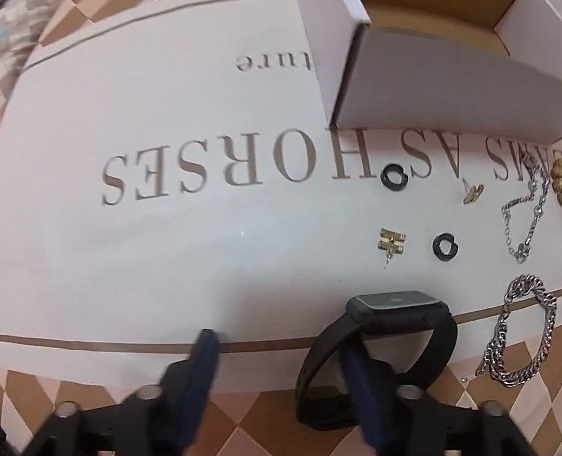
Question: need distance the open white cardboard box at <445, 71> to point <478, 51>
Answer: 1.9 cm

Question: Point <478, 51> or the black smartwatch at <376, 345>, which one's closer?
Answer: Should be point <478, 51>.

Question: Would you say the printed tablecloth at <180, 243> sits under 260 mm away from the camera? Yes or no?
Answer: Yes.

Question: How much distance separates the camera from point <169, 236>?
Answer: 13.4 cm.

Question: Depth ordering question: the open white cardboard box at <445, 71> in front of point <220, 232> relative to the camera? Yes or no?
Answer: Yes.

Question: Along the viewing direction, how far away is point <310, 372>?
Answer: Approximately 10.4 cm.

